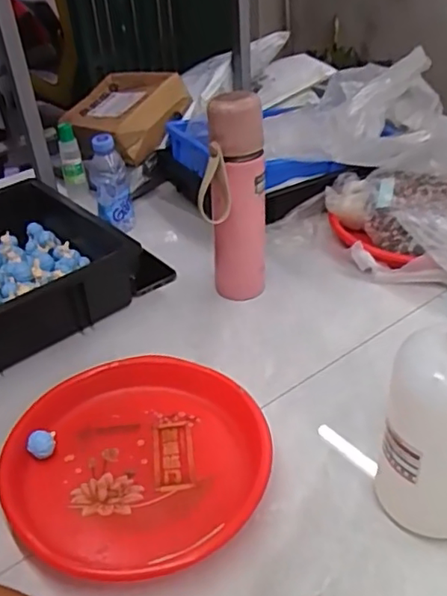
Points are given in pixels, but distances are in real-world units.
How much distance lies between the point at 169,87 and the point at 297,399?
2.064ft

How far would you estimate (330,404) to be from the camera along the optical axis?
2.078 feet

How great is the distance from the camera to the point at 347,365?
67.7cm

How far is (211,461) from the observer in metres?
0.56

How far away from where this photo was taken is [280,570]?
47.9 cm

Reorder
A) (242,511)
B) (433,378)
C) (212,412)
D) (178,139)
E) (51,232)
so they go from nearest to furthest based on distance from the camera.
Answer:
(433,378)
(242,511)
(212,412)
(51,232)
(178,139)

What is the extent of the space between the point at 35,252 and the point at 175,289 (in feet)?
0.70

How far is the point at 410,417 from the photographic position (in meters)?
0.44

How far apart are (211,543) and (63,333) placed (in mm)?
349

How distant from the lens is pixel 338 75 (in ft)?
3.06

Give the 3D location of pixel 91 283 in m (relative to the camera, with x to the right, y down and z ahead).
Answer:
(-0.160, -0.018, 0.697)

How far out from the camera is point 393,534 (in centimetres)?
50.6

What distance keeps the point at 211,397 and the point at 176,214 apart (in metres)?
0.49

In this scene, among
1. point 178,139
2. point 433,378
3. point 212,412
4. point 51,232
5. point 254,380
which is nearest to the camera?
point 433,378

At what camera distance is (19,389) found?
0.67 metres

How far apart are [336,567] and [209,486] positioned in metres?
0.13

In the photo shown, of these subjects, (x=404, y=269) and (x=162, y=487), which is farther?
(x=404, y=269)

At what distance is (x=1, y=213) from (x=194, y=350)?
388 millimetres

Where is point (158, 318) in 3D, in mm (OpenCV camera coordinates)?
(-86, 27, 772)

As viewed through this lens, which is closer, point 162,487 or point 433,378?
point 433,378

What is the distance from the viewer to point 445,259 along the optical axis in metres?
0.75

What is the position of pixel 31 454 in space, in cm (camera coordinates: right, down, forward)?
(-19.1, 15.5, 56.3)

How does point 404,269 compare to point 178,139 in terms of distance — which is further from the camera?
point 178,139
